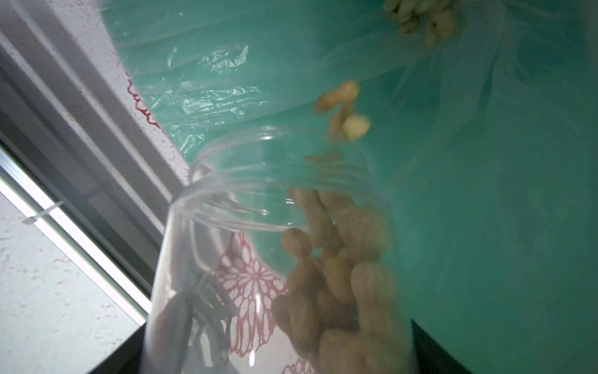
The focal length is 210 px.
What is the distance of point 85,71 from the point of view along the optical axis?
0.291 meters

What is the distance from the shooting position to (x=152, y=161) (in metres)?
0.329

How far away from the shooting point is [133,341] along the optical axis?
67mm

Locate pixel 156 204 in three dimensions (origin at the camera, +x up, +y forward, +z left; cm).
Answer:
(-2.9, 33.0, 20.1)

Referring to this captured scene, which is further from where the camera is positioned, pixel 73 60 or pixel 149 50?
pixel 73 60

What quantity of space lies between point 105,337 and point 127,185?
0.218m

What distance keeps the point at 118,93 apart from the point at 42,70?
0.267ft

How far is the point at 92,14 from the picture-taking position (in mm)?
297

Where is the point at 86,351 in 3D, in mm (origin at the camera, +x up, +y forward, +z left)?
(-229, 306, 289)

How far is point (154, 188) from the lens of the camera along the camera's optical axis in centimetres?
33.0

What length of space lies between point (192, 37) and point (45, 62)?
0.311m

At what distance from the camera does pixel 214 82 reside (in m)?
0.133

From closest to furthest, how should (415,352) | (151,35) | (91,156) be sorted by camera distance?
(415,352), (151,35), (91,156)

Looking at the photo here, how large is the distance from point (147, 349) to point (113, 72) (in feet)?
1.235

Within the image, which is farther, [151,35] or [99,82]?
[99,82]

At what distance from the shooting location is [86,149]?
0.255m

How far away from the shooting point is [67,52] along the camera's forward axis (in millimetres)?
283

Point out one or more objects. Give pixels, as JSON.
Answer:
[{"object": "open jar", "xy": [259, 210]}]
